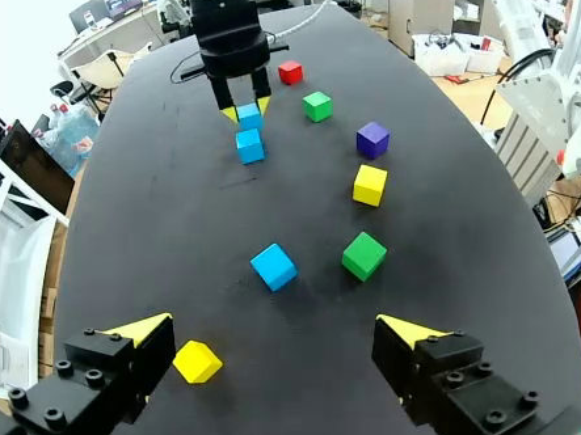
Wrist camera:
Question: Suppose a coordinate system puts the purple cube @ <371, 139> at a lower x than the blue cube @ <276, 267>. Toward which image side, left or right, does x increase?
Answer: left

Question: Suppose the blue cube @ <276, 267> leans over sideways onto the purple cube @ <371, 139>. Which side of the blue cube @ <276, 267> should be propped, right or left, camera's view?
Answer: right

